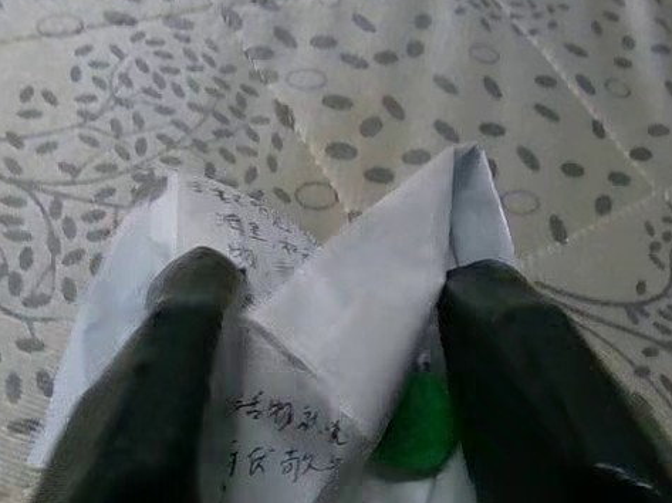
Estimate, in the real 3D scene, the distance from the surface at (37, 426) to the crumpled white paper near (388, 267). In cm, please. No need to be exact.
My estimate is 7 cm.
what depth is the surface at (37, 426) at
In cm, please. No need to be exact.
Estimated at 10 cm.
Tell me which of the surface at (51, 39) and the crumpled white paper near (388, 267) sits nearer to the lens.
The crumpled white paper near (388, 267) is nearer.
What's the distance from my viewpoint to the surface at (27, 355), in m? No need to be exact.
Approximately 0.10 m.
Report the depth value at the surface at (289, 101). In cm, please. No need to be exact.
Maybe 16 cm.
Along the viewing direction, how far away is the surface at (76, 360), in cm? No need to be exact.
Roughly 11 cm.
